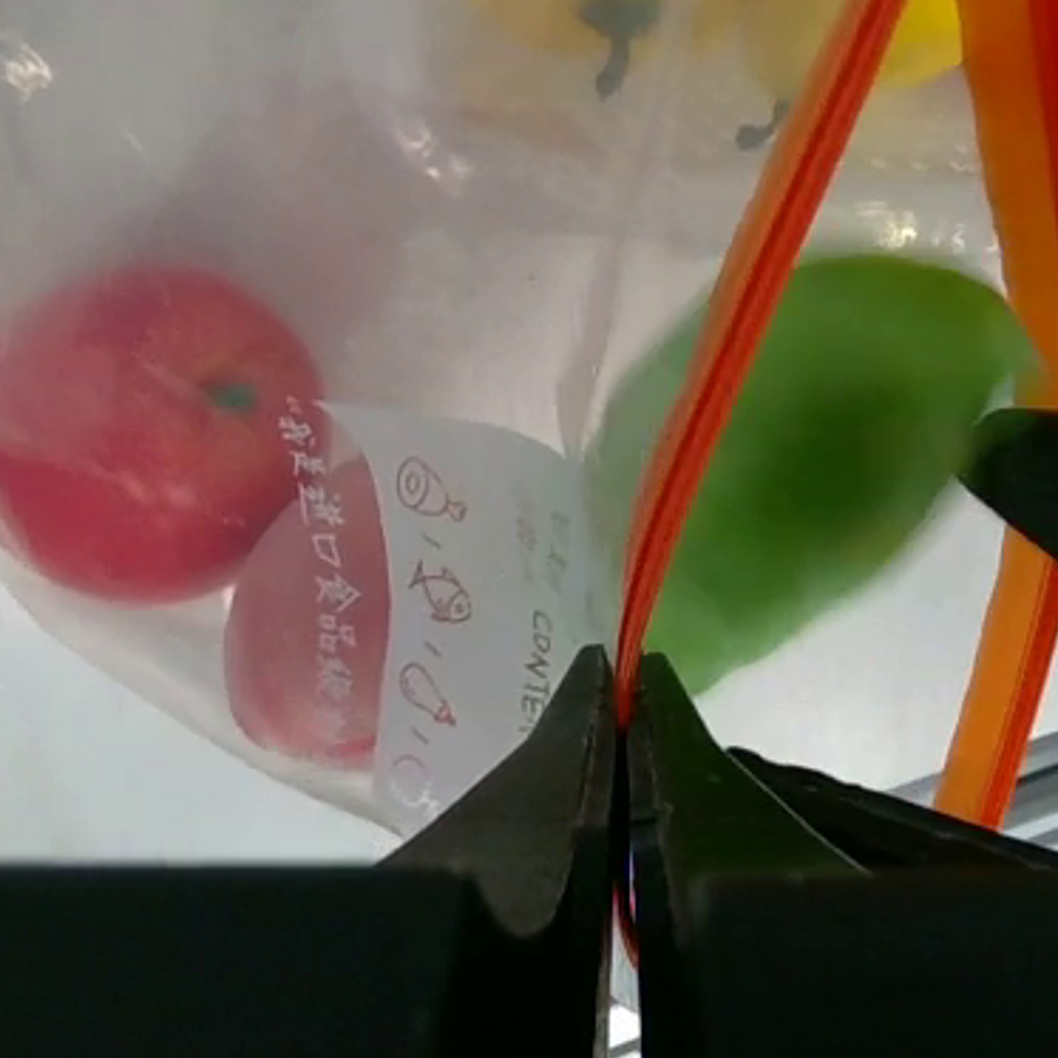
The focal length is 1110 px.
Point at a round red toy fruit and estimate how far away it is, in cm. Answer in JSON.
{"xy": [126, 398], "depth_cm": 25.0}
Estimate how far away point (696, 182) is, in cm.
29.4
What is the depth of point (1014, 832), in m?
0.483
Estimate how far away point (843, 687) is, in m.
0.419
